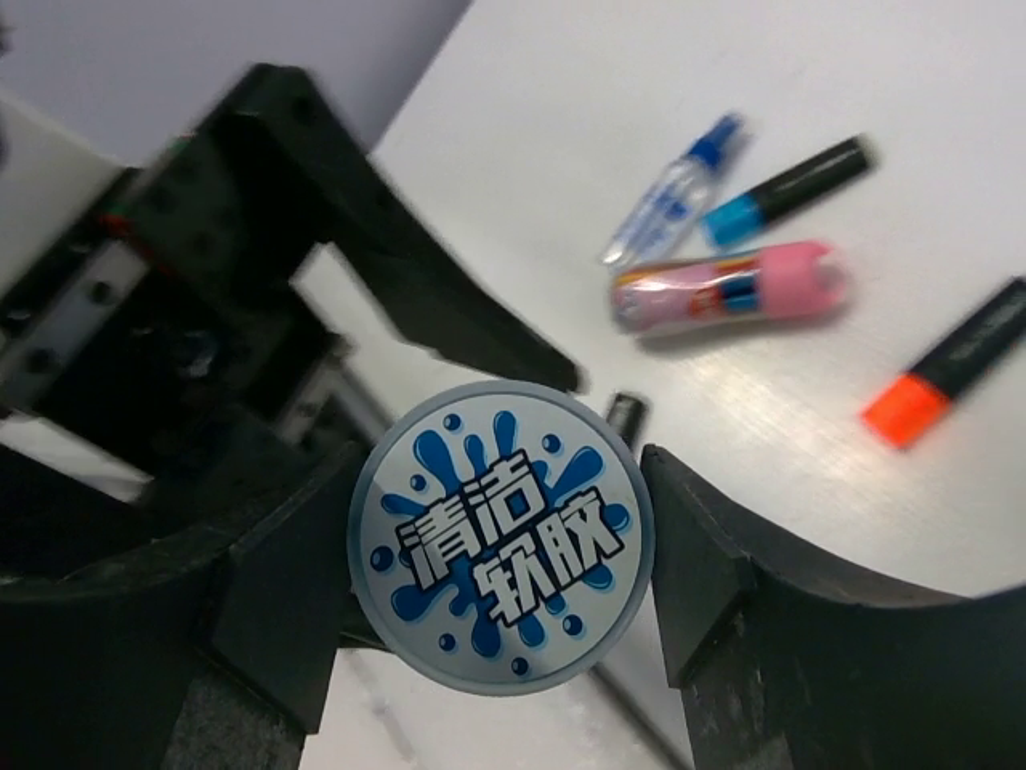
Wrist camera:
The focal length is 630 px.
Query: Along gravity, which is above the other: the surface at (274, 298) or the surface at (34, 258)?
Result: surface at (34, 258)
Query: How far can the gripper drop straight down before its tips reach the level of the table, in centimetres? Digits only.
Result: 25.8
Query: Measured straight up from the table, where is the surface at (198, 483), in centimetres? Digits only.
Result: 28.2
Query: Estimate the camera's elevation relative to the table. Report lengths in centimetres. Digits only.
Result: 38.1
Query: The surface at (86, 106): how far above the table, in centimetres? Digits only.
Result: 21.4
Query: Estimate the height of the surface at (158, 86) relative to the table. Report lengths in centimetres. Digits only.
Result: 17.8
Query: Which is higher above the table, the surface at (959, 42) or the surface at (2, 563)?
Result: surface at (2, 563)
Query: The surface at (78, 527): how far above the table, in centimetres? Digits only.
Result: 31.7
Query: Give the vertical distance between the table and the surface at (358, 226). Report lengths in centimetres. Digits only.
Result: 27.6
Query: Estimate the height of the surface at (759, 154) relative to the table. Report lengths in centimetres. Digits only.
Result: 0.0
